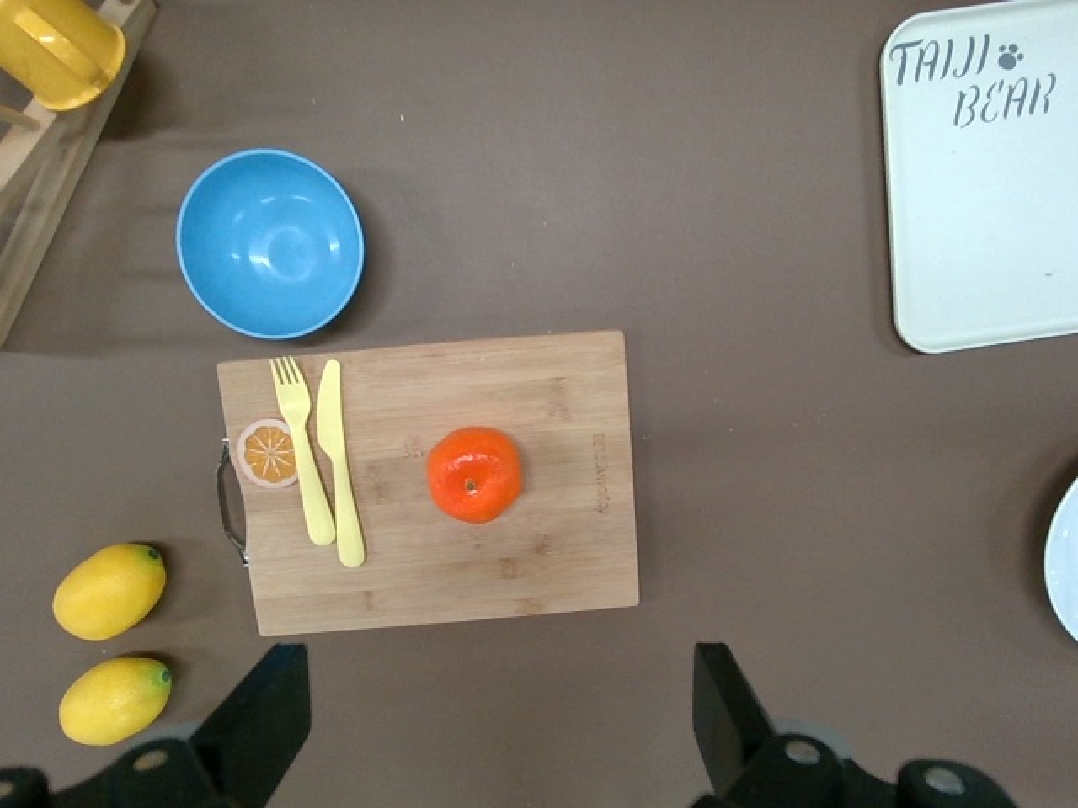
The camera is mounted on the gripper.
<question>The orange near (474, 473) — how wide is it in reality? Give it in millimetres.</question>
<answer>Around 71 millimetres, I'd say.</answer>
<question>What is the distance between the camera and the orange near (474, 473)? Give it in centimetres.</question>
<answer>48.6 centimetres.</answer>
